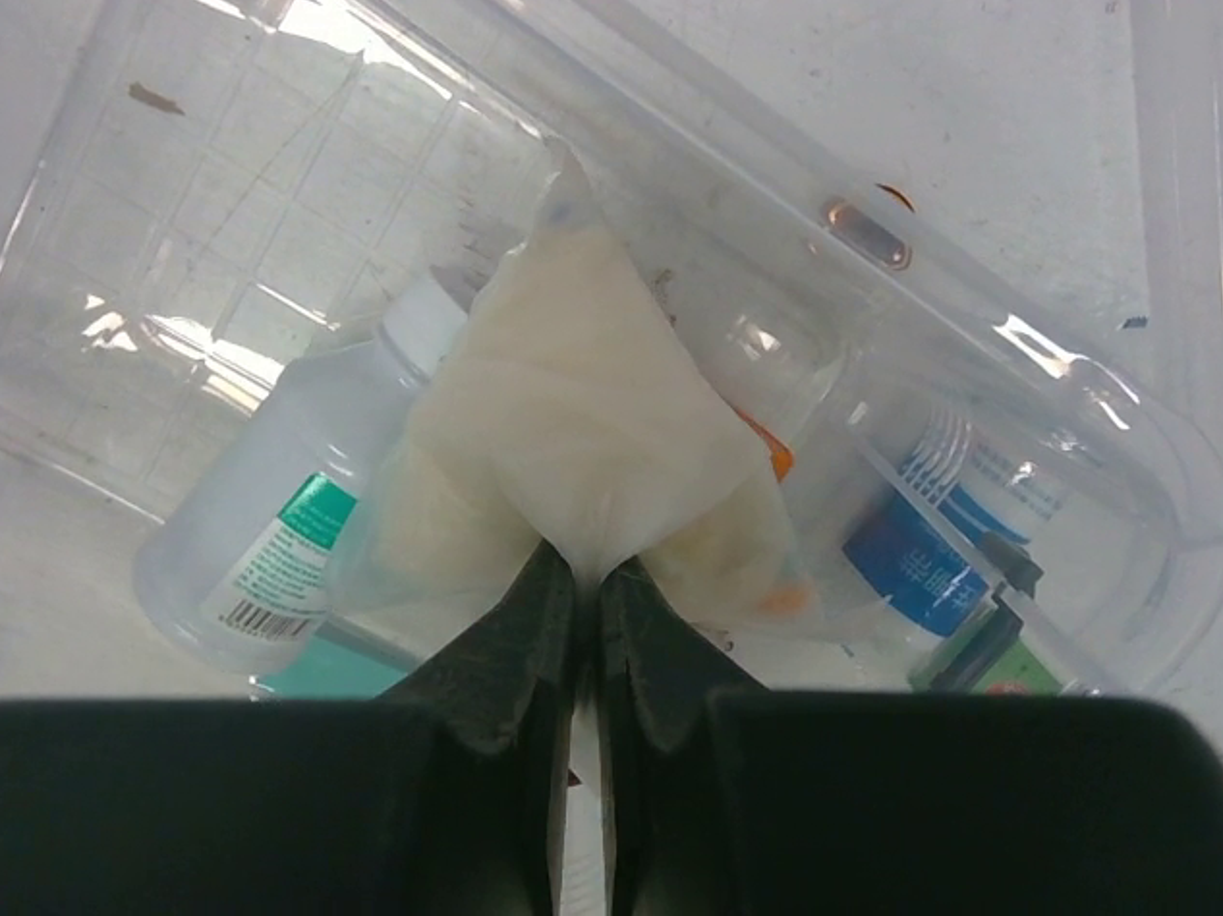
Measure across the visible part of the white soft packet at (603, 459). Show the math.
True size ≈ 7.1 cm
Edge pixels: (436, 371), (795, 561)
Apparent size = √((795 − 436)² + (561 − 371)²) = 406 px
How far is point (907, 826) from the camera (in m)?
0.031
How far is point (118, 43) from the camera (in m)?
0.187
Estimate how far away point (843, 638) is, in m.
0.249
